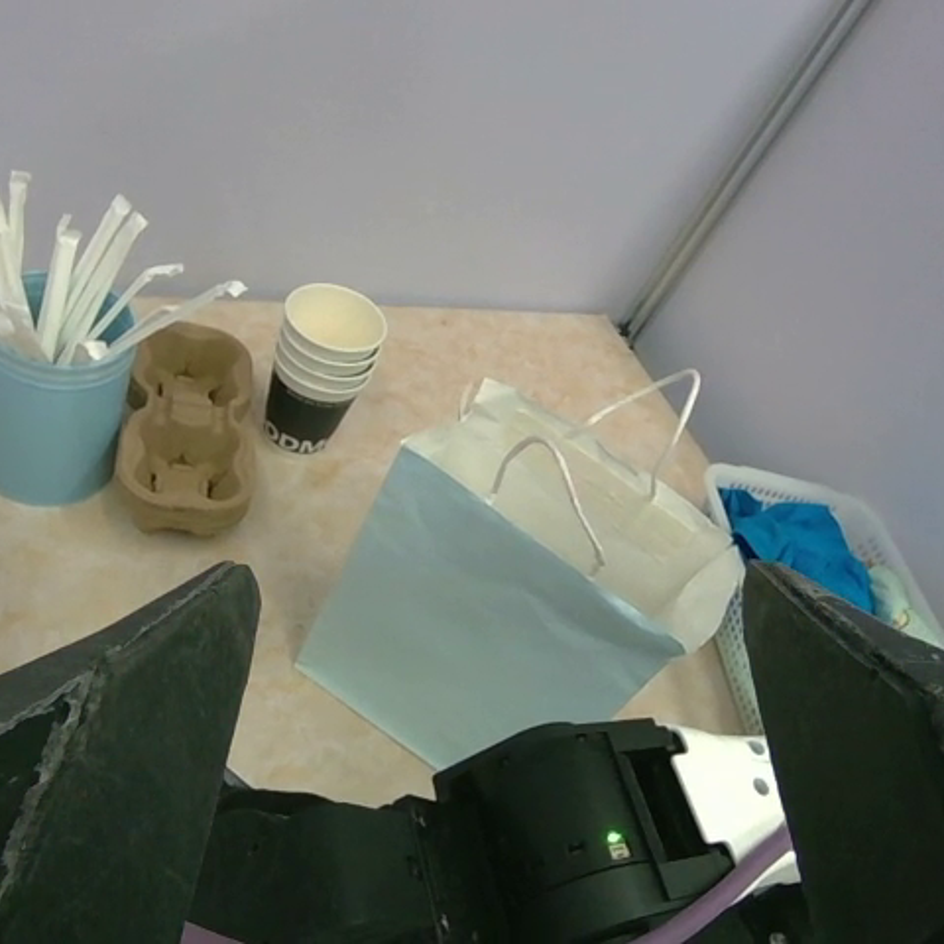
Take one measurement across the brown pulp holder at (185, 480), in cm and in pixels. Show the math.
True size ~ 9.7 cm
Edges: (127, 422), (248, 435)
Apparent size = sqrt((248 - 127)**2 + (435 - 422)**2) = 122 px
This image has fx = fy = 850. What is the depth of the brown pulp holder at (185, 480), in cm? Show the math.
Depth = focal length * true size / apparent size = 850 * 9.7 / 122 = 67.6 cm
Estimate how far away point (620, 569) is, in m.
0.637
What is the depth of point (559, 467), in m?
0.609
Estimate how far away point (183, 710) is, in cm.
11.4
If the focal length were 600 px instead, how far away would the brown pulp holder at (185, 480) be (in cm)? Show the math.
Depth = focal length * true size / apparent size = 600 * 9.7 / 122 = 47.7 cm
